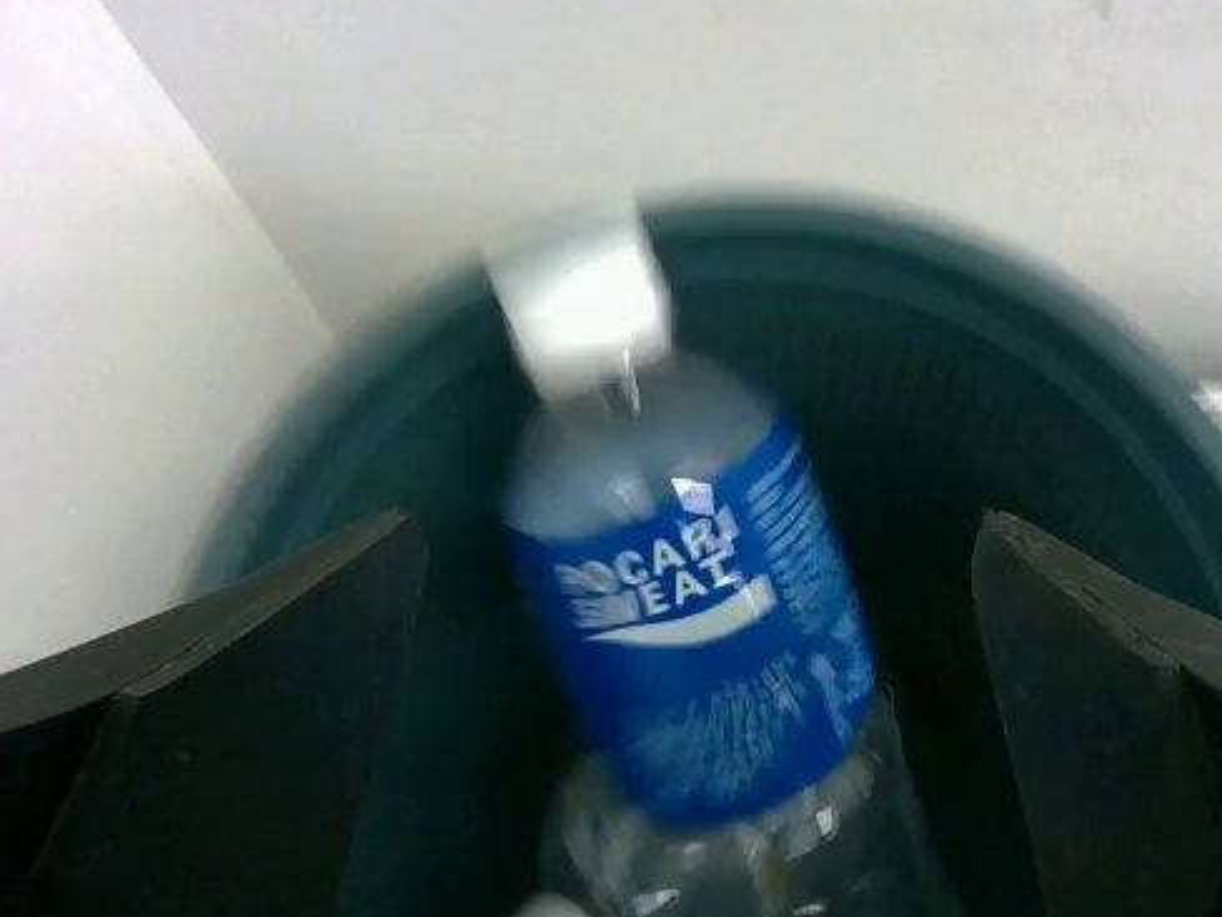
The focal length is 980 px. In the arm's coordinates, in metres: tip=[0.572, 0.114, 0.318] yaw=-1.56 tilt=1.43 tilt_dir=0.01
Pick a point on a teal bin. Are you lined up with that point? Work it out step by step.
Teal bin: pixel (952, 382)
Going straight down, the gripper lands at: (715, 719)
Error right in the image ≈ 0.062 m
Error up in the image ≈ 0.075 m
Image right, in the arm's axes = (cos(yaw), sin(yaw)) = (cos(-1.56), sin(-1.56)) = (0.011, -1.000)
Image up, in the arm's axes = (-sin(yaw), cos(yaw)) = (1.000, 0.011)
Move = error right × image right + error up × image up = 0.062 × (0.011, -1.000) + 0.075 × (1.000, 0.011) = (0.076, -0.061) m
New position = tip + move = (0.572, 0.114) + (0.076, -0.061) = (0.648, 0.053) m
Distance to move = √(0.076² + (-0.061)²) = 0.097 m
Lined up (within 0.02 m)? 0.097 ≥ 0.02, so no
